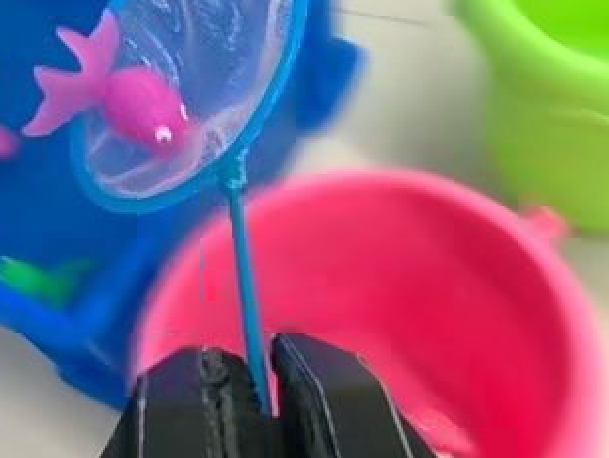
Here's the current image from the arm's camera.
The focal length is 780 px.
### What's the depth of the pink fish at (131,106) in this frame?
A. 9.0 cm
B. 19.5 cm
B.

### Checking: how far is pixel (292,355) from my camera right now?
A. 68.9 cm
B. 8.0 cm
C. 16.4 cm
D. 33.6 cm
B.

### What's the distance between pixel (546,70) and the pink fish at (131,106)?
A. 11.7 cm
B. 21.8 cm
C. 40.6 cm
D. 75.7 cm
A.

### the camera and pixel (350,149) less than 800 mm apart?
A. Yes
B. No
A.

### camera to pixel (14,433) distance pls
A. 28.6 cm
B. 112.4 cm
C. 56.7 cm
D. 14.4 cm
A.

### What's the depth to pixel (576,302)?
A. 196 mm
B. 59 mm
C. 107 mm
A.

